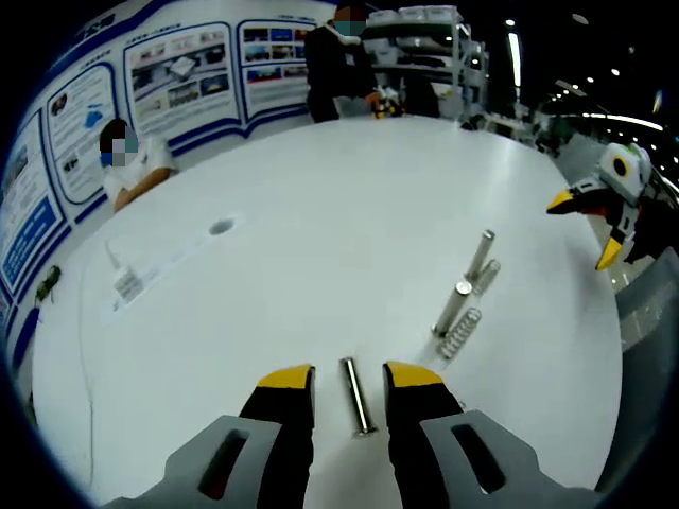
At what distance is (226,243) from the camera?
274mm

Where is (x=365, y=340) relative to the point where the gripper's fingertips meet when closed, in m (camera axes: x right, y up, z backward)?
(0.013, -0.006, -0.055)

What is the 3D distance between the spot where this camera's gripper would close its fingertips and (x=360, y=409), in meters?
0.044

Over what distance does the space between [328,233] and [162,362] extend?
0.240 m

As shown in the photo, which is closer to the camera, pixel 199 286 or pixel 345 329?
pixel 345 329

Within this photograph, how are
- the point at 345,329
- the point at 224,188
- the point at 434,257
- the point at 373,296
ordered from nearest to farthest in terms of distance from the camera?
the point at 345,329, the point at 373,296, the point at 434,257, the point at 224,188

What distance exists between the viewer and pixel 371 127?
832 millimetres

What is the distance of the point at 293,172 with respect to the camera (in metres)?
0.446

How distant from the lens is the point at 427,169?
0.440 m

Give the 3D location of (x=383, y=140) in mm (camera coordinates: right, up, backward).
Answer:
(126, 384, -644)

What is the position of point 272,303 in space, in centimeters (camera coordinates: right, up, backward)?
(-6.8, -4.1, -20.0)

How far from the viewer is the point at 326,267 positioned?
0.232 meters

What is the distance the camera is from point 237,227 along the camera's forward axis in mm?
300

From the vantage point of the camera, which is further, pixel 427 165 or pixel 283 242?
pixel 427 165

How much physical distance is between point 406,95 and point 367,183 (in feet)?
7.061

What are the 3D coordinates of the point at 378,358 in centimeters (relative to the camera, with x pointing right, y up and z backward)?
(2.6, -7.5, -15.9)

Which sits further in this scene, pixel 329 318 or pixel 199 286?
pixel 199 286

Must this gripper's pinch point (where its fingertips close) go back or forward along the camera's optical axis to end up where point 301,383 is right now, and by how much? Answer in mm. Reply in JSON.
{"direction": "back", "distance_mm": 31}

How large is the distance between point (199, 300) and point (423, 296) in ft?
0.751

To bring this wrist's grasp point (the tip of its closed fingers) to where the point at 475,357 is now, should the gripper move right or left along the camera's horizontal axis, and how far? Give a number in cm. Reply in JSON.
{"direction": "right", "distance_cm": 10.3}

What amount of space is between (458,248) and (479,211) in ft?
0.394

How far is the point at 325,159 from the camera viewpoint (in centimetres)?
49.7

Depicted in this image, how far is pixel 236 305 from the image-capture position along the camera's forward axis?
0.654ft

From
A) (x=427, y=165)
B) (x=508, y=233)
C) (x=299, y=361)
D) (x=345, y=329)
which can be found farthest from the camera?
(x=427, y=165)

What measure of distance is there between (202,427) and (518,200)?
57.6 cm

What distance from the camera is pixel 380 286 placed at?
0.211 metres

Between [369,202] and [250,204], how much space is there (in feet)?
0.648
